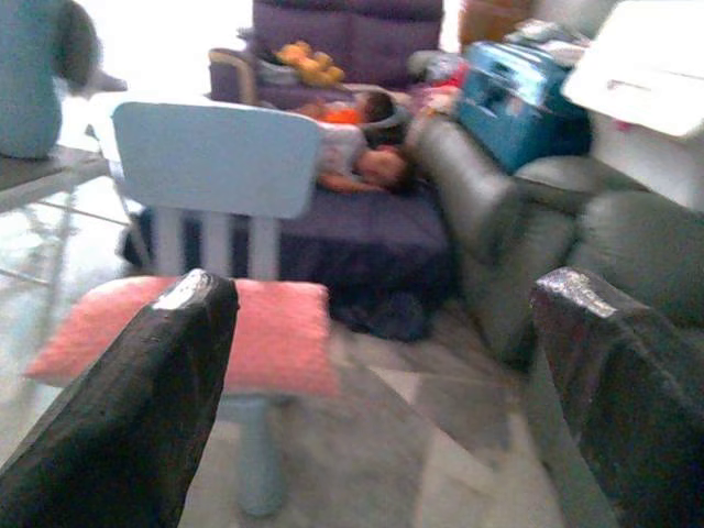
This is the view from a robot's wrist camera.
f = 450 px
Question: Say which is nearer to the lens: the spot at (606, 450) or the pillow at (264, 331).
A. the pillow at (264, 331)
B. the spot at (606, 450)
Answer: B

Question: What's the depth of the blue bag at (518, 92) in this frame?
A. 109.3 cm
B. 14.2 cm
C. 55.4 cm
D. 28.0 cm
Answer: A

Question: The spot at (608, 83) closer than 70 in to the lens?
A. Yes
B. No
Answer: A

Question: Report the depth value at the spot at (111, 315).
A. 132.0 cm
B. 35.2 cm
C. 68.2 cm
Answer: C

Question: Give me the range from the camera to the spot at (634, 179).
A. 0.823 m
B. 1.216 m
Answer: A

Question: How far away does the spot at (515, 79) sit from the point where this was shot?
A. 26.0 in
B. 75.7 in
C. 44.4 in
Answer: C

